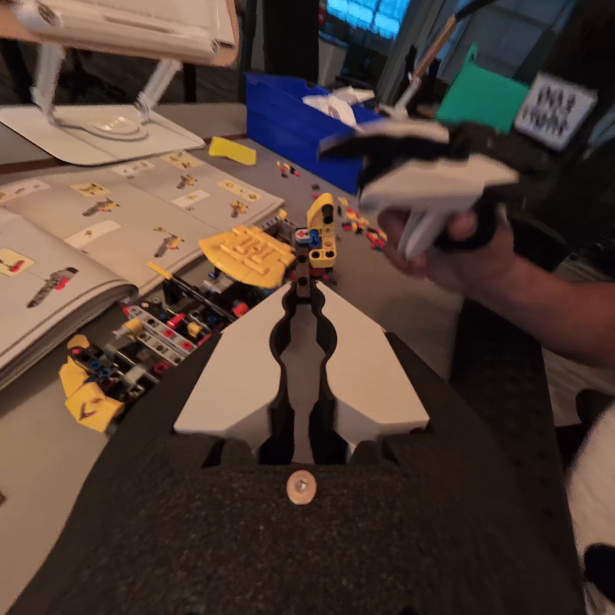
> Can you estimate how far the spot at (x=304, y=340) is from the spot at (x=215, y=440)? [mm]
181 millimetres
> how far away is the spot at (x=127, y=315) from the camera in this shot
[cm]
19.3 centimetres
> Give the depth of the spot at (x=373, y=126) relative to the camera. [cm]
15.2 centimetres
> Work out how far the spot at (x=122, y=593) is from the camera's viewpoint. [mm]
38 millimetres
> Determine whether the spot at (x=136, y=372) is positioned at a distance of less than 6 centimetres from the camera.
no
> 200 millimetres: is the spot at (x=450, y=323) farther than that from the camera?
yes
